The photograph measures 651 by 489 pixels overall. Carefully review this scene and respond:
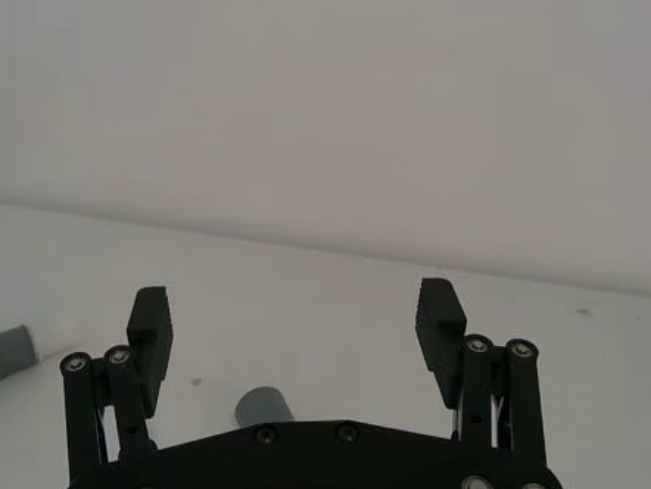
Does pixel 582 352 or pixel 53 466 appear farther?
pixel 582 352

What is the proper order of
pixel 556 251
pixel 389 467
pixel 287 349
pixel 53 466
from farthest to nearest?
pixel 556 251 → pixel 287 349 → pixel 53 466 → pixel 389 467

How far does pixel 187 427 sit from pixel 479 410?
0.720 feet

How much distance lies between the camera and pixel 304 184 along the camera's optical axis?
1.555ft

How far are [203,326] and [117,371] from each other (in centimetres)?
26.1

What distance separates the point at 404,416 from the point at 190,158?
272 mm

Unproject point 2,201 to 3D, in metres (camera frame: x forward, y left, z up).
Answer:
(0.536, 0.315, 0.042)

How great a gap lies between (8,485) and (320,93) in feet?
1.050

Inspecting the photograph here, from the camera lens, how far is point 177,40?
16.90 inches

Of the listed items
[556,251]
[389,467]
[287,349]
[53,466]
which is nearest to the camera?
[389,467]

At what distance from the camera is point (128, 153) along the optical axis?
0.488 metres

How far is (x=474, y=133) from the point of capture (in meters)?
0.431

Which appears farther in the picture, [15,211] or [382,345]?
[15,211]

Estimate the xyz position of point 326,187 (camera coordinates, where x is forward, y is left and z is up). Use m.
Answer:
(0.472, 0.000, 0.046)

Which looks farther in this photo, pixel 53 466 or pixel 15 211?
pixel 15 211

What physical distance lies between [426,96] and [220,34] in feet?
0.519

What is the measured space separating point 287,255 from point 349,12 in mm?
198

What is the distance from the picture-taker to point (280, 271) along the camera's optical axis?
467 mm

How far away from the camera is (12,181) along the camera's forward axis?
1.723ft

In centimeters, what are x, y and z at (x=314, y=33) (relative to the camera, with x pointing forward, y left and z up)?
(41.0, 0.8, 15.1)

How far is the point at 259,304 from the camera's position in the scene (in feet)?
1.406

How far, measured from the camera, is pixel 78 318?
39.2 centimetres

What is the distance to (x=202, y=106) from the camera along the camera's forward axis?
45.4cm
